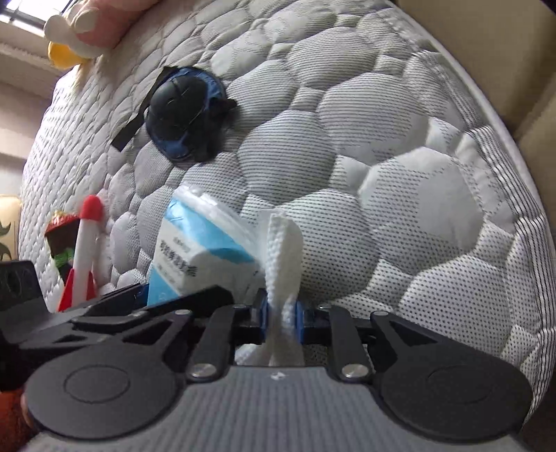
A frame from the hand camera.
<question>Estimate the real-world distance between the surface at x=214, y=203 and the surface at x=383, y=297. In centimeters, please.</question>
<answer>11.2</answer>
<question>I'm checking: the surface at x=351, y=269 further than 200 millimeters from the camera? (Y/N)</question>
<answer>N</answer>
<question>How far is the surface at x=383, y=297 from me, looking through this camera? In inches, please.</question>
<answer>5.5</answer>
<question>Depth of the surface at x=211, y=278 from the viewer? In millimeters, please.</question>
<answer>142</answer>
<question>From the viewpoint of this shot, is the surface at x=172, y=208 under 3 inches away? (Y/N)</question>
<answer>N</answer>
